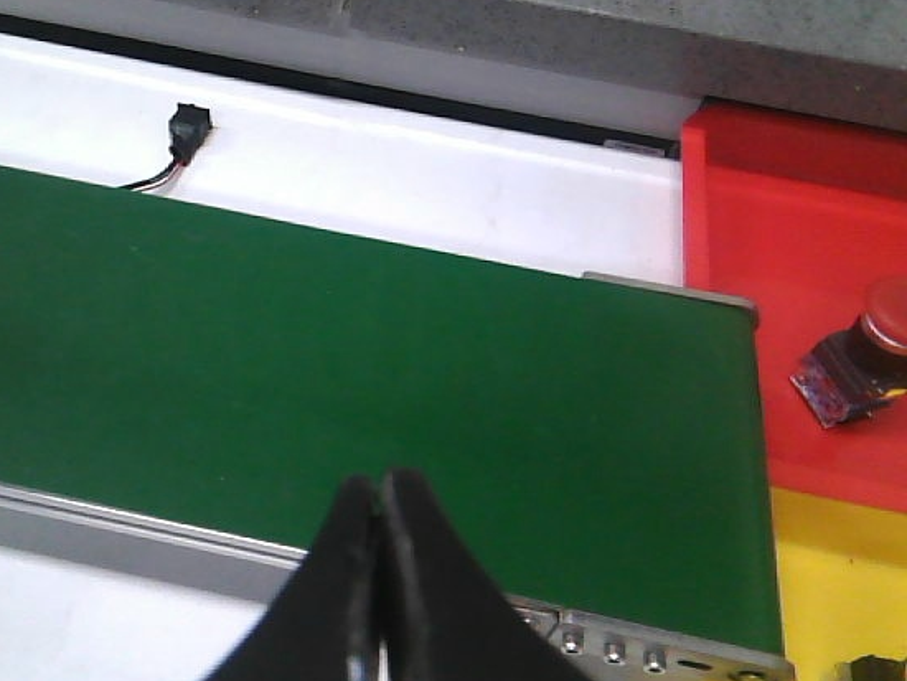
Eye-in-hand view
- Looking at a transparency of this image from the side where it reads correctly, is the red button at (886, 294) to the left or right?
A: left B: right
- B
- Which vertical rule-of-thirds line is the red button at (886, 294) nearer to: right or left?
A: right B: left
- A
